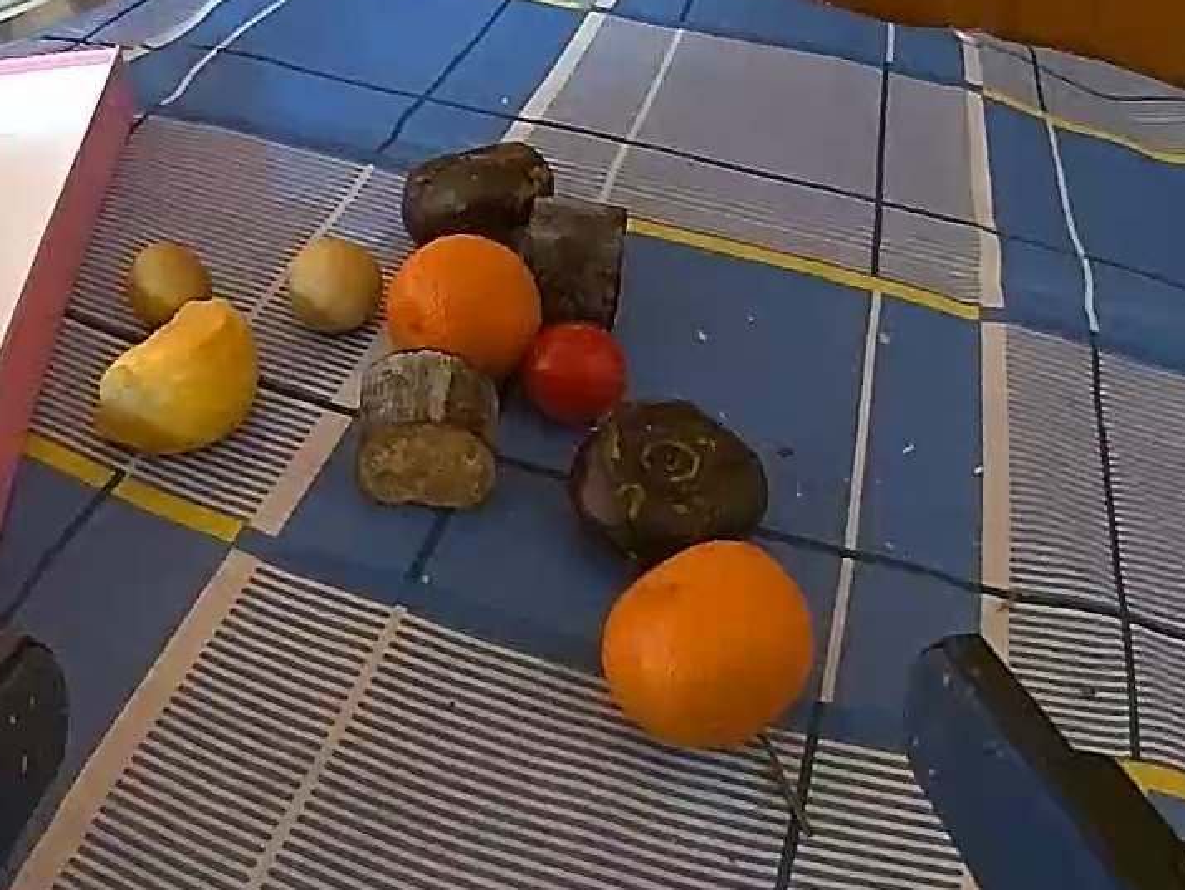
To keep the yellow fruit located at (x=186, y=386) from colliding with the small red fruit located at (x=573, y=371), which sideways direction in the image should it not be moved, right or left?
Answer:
right
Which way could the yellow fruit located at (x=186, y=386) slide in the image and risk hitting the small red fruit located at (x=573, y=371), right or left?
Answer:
right
